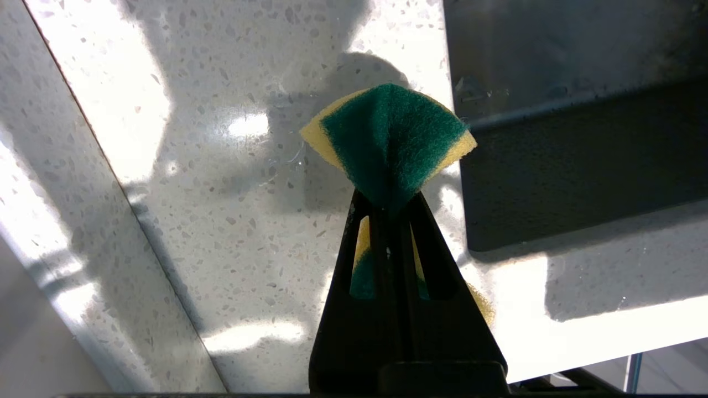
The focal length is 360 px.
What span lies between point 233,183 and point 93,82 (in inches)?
2.77

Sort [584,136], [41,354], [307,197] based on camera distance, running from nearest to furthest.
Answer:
[41,354]
[307,197]
[584,136]

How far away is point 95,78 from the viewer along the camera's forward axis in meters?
0.150

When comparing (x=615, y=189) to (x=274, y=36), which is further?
(x=615, y=189)

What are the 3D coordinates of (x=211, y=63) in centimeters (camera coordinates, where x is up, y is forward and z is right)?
(6.0, 15.2, -6.1)

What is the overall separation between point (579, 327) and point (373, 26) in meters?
0.216

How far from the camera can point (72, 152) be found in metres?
0.141

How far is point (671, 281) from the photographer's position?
217 millimetres

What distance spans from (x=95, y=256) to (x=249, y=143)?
0.251 ft

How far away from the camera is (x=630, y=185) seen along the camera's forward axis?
22.8 cm

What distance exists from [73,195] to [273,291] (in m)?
0.102

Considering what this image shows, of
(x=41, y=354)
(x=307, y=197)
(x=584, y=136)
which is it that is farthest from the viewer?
(x=584, y=136)

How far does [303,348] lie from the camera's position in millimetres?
215

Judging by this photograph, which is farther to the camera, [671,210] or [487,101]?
[487,101]

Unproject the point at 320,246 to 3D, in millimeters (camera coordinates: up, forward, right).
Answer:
(-22, 189, -18)

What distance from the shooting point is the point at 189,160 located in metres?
0.167

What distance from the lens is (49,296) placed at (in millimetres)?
134

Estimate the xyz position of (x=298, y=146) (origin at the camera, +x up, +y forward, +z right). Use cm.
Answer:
(2.7, 16.8, -2.6)

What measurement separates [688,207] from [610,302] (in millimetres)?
70

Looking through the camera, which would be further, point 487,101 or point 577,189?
point 487,101

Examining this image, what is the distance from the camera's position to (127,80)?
0.497 ft

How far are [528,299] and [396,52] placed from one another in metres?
0.160

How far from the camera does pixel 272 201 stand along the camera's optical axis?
17.7 cm
